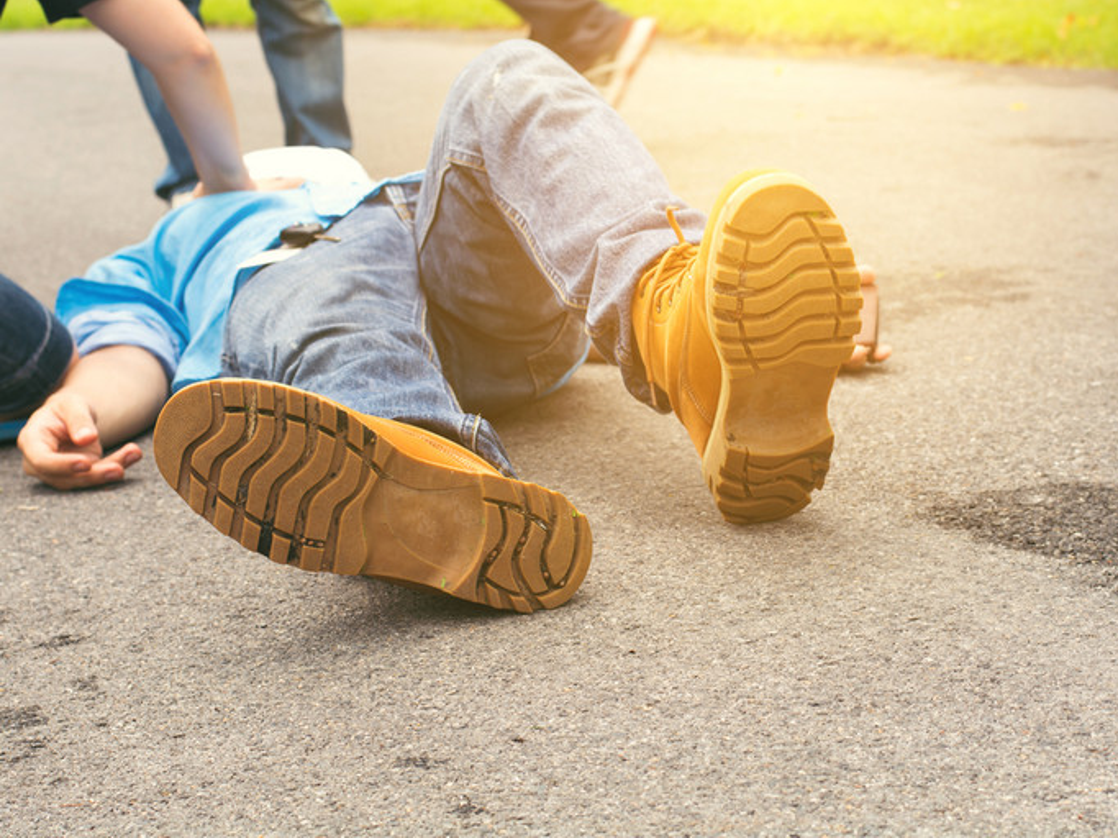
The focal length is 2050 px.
I want to know how far the blue jeans at <472, 261> is from the camera.
1: 417 cm
2: 640 cm
3: 272 cm
4: 177 cm
4
Determine whether the light blue shirt is positioned farther from the camera than the yellow work boot at <368, 496>.
1: Yes
2: No
1
Need depth of the spot at <1108, 573> from the camera.
1: 153 cm
2: 70 cm
1
